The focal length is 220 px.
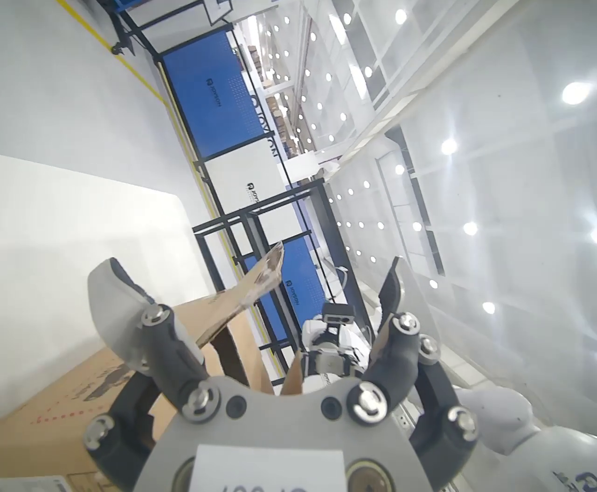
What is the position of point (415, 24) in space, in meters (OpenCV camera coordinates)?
(2.146, -3.730, 3.353)

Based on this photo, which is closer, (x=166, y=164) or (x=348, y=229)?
(x=166, y=164)

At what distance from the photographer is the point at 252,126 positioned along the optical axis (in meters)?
2.939

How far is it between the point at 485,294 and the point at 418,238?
5.681 ft

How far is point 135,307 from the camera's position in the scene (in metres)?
0.080

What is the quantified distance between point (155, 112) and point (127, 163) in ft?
3.732

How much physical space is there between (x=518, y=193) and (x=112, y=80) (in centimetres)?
547.6

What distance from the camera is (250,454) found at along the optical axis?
0.047 meters

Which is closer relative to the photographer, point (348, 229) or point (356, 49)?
point (356, 49)

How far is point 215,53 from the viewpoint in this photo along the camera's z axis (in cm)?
278.8

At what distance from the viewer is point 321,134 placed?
551.1 centimetres

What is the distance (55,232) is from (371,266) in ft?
22.822

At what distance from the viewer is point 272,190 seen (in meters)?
3.052

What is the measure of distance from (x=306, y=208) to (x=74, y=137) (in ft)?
8.280

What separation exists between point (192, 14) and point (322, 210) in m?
3.183

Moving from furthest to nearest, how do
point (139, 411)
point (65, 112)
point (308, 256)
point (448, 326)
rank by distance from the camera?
point (448, 326) → point (308, 256) → point (65, 112) → point (139, 411)

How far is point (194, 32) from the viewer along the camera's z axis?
2.672 meters

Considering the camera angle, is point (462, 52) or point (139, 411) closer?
point (139, 411)

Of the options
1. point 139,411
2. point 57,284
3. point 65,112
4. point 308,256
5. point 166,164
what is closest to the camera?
point 139,411

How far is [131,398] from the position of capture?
0.078 metres

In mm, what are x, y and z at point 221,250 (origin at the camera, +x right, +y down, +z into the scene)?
(-825, 3, 2898)

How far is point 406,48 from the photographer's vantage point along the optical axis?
3.656 metres

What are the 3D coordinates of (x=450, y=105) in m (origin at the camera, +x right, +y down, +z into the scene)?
(3.025, -2.647, 3.872)
